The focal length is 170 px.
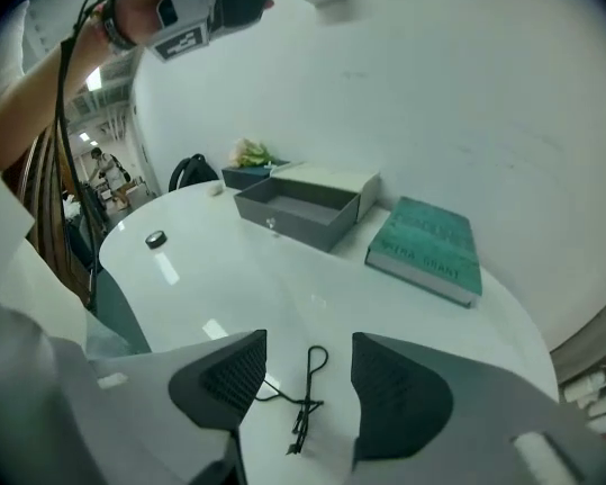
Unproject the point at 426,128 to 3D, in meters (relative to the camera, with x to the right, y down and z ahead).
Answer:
(0.253, -0.241, 0.268)

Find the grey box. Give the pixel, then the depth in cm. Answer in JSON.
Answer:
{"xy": [299, 208], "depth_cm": 38.7}

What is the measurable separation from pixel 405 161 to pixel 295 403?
1.507 ft

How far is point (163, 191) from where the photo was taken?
2.21 m

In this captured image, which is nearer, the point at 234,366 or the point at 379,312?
the point at 234,366

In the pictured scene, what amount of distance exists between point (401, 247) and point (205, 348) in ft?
0.82

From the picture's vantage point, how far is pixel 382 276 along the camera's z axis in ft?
0.74

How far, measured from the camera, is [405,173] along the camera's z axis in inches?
13.59

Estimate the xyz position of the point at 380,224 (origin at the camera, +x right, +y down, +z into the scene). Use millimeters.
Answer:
(163, -39, 338)

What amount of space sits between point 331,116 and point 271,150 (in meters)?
0.25

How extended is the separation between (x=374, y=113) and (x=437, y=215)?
26.7 centimetres

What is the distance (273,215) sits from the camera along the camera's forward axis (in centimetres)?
30.0

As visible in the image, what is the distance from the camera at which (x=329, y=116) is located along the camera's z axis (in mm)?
384

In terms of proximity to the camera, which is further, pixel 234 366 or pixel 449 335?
pixel 449 335

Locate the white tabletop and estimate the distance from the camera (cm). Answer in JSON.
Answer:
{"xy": [246, 270], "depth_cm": 25.2}

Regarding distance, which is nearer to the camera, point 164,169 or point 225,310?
point 225,310

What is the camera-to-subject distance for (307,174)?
15.60 inches

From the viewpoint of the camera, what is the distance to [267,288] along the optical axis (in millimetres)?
222

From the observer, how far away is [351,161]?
41.5 cm
